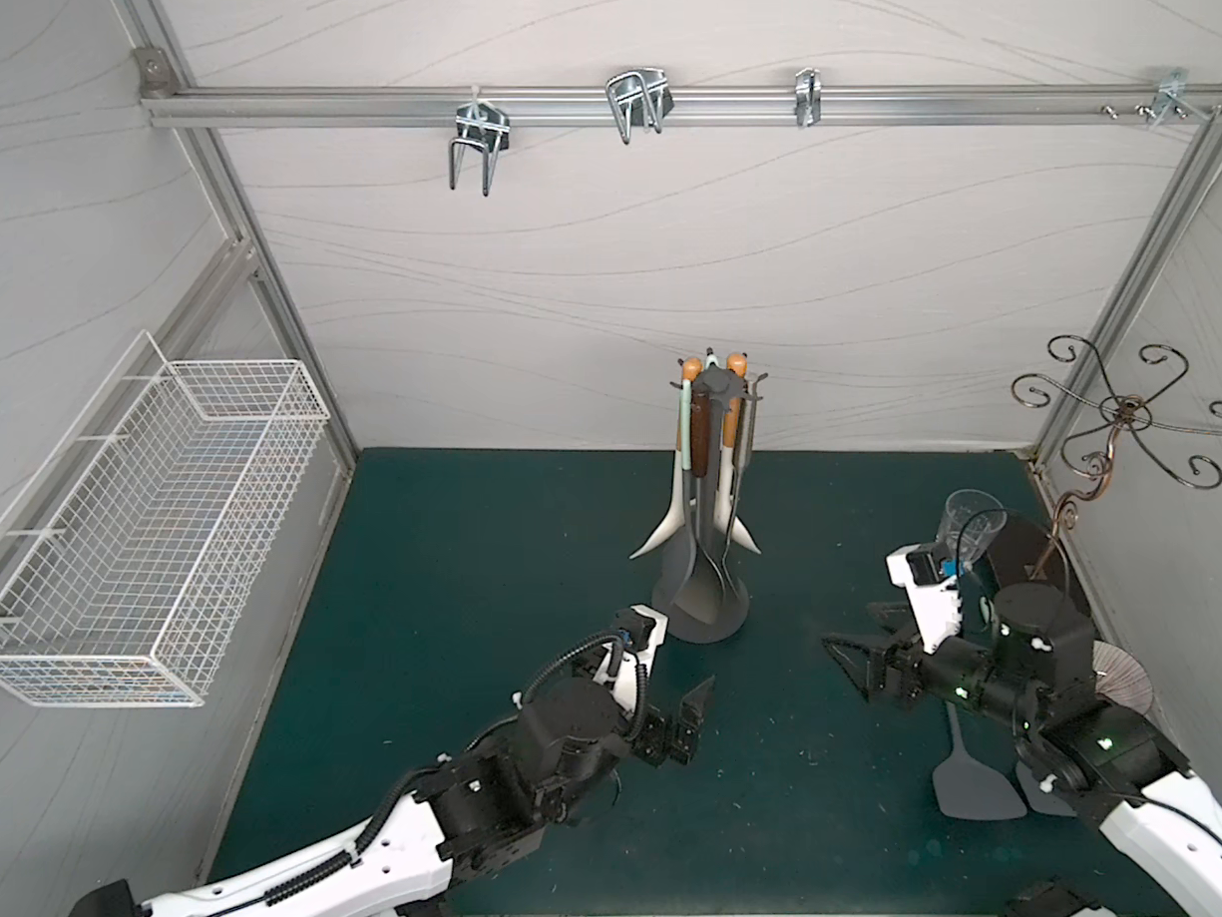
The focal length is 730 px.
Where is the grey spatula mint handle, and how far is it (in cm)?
(967, 789), 85.2 cm
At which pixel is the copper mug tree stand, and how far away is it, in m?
(1099, 438), 0.863 m
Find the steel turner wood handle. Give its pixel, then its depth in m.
(708, 386), 0.737 m
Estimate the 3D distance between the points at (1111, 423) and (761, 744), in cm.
56.1
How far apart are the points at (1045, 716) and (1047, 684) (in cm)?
3.0
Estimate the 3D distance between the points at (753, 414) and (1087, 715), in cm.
41.7
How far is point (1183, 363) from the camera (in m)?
0.87
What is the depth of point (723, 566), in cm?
96.6
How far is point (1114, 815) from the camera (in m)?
0.51
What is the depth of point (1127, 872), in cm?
51.9
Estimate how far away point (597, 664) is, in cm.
69.2
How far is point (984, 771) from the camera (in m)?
0.88
